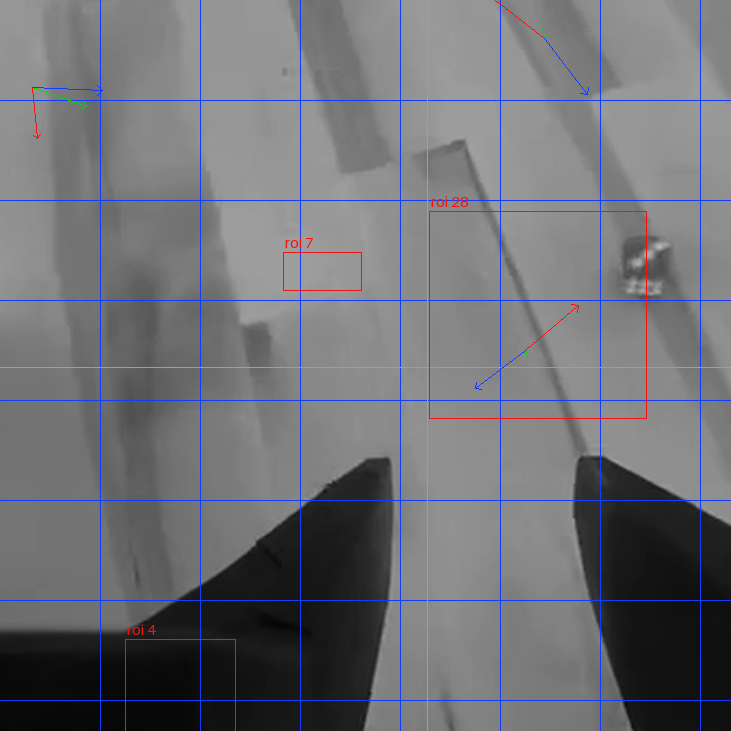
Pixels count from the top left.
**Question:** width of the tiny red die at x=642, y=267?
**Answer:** about 15mm

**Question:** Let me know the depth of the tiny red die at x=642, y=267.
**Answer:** about 198mm

